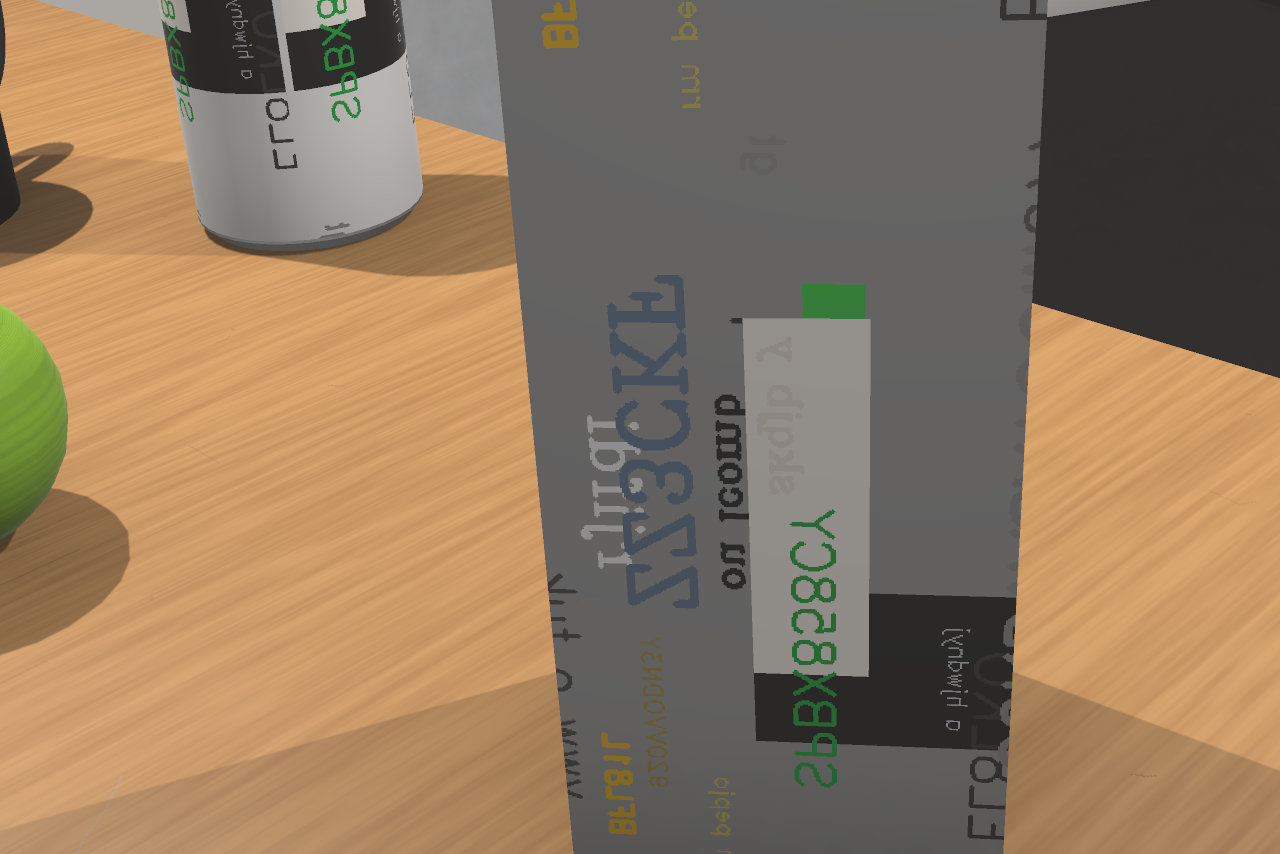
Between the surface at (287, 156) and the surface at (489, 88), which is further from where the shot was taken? The surface at (489, 88), I'd say.
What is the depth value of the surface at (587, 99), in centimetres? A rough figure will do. I'd say 24 cm.
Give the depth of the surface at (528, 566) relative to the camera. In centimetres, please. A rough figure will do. I'd estimate 39 cm.
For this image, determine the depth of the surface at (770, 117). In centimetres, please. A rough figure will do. I'd say 23 cm.
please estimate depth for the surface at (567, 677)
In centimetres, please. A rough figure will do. Its depth is about 28 cm.
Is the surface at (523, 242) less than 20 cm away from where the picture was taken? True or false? False
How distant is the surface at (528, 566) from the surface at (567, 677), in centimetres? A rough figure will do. They're about 11 cm apart.
